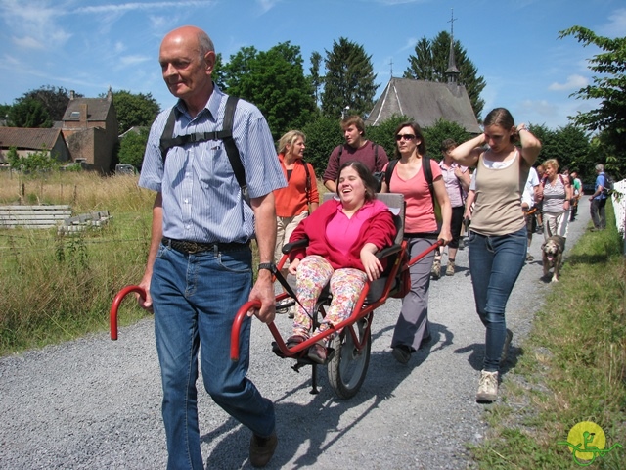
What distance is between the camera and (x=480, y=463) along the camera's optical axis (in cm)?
337

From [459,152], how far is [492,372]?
5.75 ft

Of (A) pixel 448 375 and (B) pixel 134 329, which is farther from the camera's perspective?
(B) pixel 134 329

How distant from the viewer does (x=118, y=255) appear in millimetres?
7520

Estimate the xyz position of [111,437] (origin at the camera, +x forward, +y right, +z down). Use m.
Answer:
(3.63, -1.27, 1.27)

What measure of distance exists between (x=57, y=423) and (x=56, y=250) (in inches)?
137

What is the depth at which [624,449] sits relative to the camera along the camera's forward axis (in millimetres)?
3385

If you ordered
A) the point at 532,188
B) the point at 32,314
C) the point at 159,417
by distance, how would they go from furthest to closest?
the point at 532,188, the point at 32,314, the point at 159,417

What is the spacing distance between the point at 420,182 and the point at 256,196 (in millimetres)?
2895

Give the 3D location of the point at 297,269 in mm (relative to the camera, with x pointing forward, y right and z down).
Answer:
(3949, -104, 238)

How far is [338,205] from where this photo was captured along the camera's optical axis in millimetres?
4457

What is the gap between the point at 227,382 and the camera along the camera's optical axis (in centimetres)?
279

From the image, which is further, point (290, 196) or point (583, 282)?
point (583, 282)

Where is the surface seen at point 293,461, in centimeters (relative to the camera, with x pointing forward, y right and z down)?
(339, -11, 133)

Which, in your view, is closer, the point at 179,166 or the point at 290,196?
the point at 179,166

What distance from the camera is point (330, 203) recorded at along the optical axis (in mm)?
4469

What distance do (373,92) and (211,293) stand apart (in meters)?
78.5

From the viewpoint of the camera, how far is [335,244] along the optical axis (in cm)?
414

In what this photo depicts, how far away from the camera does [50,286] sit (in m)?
6.05

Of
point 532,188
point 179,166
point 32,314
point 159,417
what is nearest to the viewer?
point 179,166

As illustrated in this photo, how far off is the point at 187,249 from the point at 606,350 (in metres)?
3.91

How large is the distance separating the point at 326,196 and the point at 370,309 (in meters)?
1.32

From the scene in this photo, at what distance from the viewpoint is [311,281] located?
3805 millimetres
